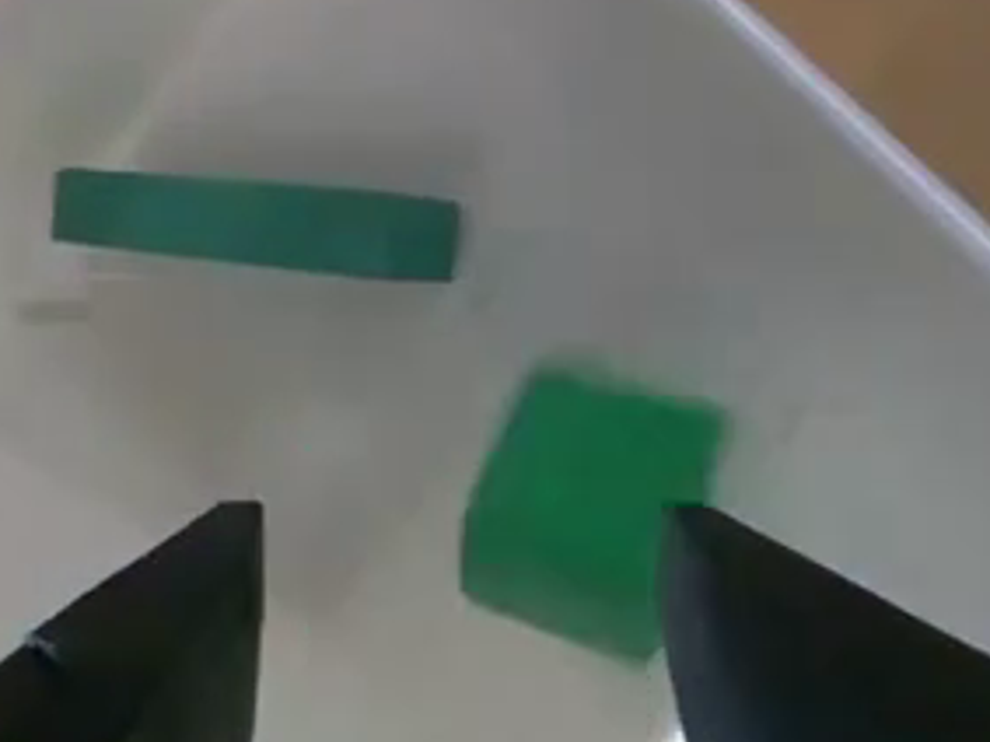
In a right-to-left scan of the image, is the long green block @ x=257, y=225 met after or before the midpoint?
after

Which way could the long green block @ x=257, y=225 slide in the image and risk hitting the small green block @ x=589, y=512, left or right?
right

